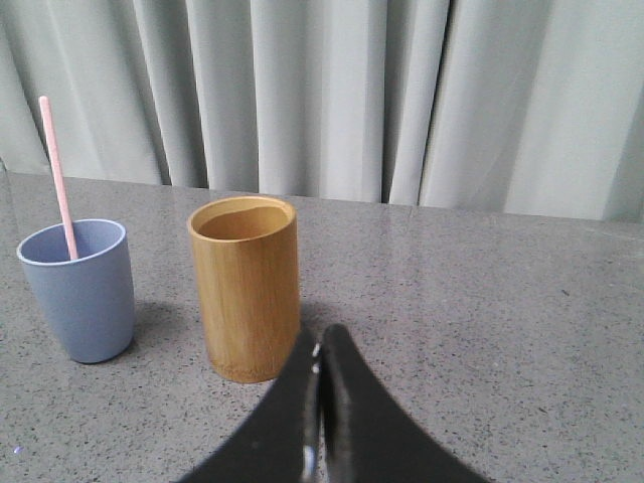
What would a ruler say the bamboo holder is, lengthwise?
14.9 centimeters

Teleop here, how wide is the bamboo holder so I can set the jaws?
7.6 centimeters

When you look at this picture and think about how far things are from the camera, which would you say is nearer, the bamboo holder or the chopstick?
the bamboo holder

Determine the distance from the bamboo holder @ (x=247, y=288) to the chopstick @ (x=56, y=178).
19.8 centimeters

